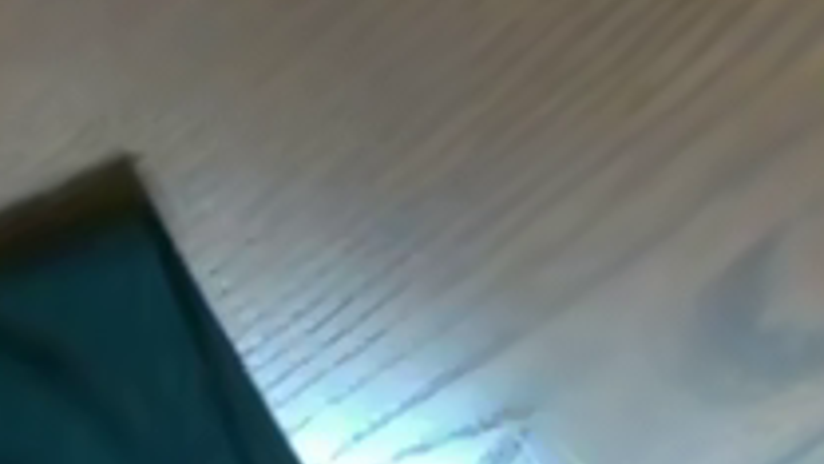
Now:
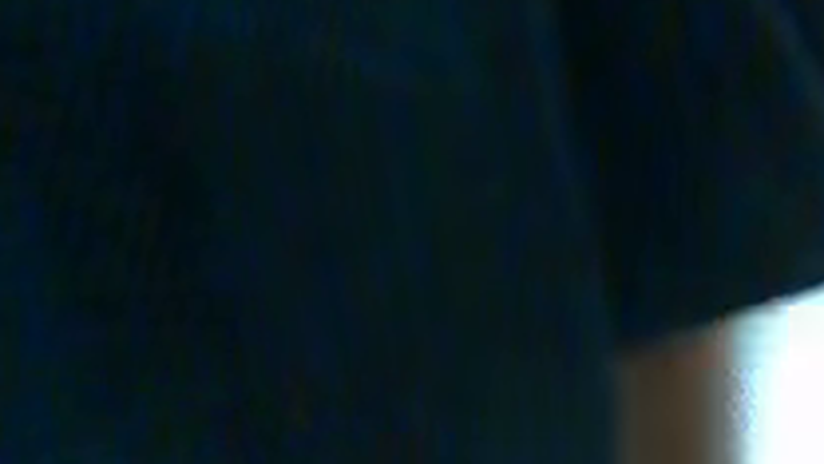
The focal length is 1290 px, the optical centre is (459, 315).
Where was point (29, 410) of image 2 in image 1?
out of view
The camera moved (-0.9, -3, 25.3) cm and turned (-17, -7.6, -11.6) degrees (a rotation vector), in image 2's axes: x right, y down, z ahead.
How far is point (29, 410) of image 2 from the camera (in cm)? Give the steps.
Same point in image 1: out of view, so can't triangulate
Estimated depth ~ 7.4 cm
